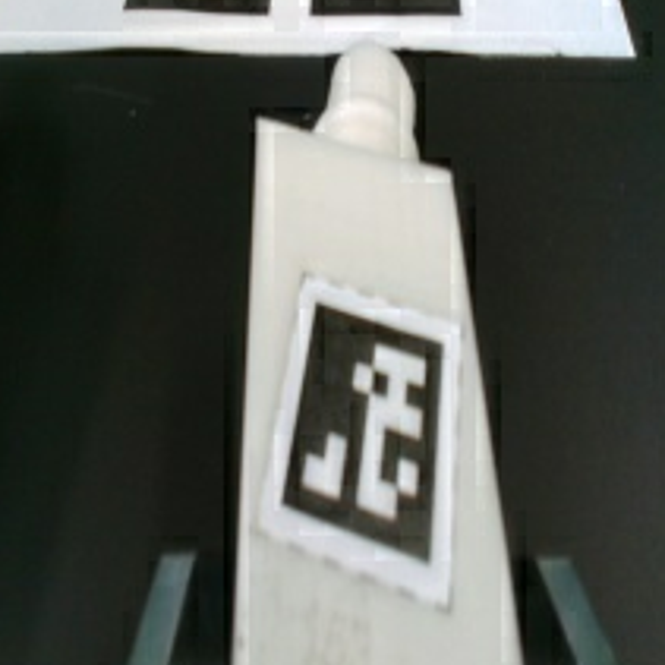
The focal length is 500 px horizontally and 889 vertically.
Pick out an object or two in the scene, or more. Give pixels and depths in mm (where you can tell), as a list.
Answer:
- marker board (288,14): 161 mm
- white stool leg (357,360)

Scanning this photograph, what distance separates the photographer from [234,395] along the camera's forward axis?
113 millimetres

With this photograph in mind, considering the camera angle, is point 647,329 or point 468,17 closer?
point 647,329

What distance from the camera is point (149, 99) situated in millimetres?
149

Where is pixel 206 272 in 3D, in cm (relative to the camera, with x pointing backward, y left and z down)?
(-12.5, 3.2, -0.9)

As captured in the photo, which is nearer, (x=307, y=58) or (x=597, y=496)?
(x=597, y=496)

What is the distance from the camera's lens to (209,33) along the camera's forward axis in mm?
159

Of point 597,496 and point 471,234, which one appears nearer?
point 597,496

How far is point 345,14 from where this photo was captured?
0.524 feet

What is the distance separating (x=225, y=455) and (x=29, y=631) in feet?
0.135

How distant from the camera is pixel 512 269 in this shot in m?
0.123

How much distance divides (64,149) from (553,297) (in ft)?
0.438

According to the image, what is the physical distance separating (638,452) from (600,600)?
0.073 ft

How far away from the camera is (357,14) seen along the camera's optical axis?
0.160m

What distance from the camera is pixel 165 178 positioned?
137 millimetres

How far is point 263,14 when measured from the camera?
0.161 m

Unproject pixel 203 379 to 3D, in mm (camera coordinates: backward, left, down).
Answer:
(-115, 30, 6)

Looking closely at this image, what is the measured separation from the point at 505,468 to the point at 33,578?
9.7 centimetres
